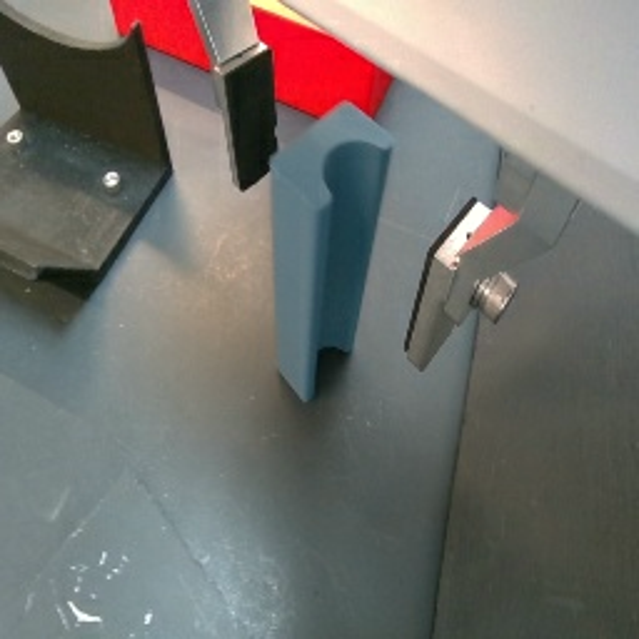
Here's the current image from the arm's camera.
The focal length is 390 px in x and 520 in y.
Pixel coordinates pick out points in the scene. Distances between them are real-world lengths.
A straight line from the point at (485,500) to the point at (26,61) would be 31.9 cm long.
The point at (26,61) lies at roughly 24.2 cm from the camera.
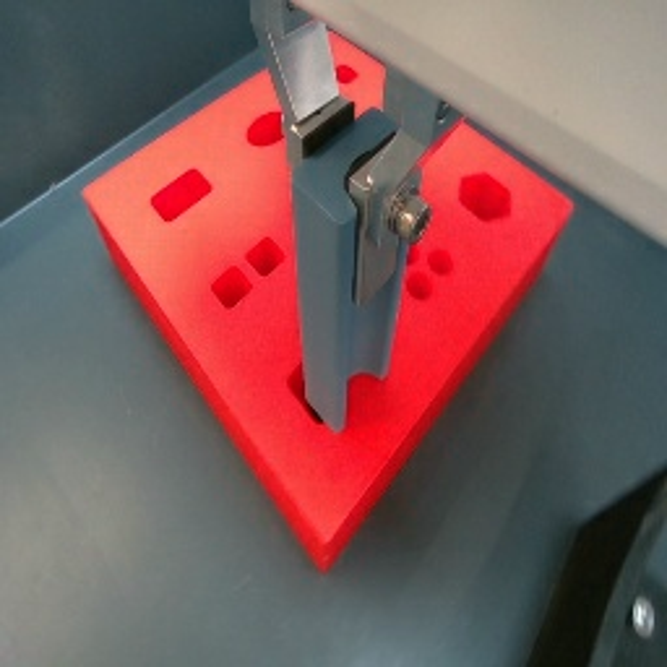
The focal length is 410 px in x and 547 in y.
A straight line from the point at (561,436) to the point at (261,538) would be 18.4 cm long.
The point at (431,79) lies at roughly 7.4 cm from the camera.
